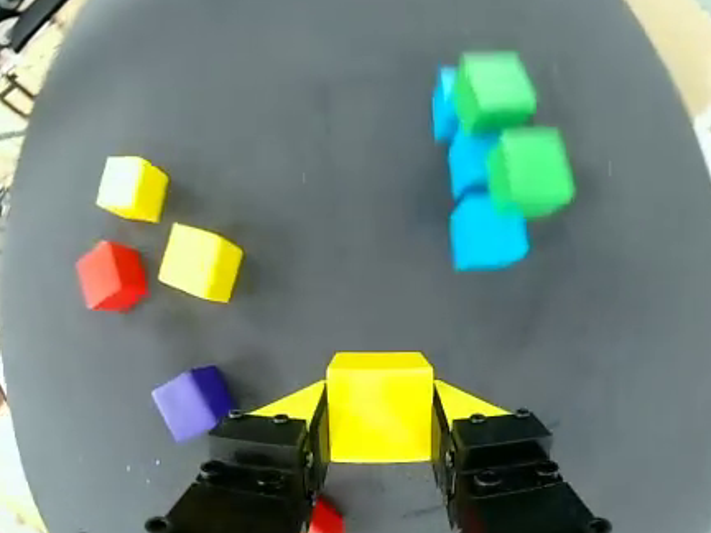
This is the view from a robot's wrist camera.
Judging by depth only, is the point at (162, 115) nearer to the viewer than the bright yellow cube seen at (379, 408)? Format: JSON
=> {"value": false}
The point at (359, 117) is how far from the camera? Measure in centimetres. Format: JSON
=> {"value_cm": 19.7}
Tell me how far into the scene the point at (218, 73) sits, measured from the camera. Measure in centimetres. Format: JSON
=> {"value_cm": 20.8}
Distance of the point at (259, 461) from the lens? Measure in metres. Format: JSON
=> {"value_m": 0.071}
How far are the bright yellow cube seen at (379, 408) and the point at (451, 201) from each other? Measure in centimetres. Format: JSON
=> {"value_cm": 12.9}
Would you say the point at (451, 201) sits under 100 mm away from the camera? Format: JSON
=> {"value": false}
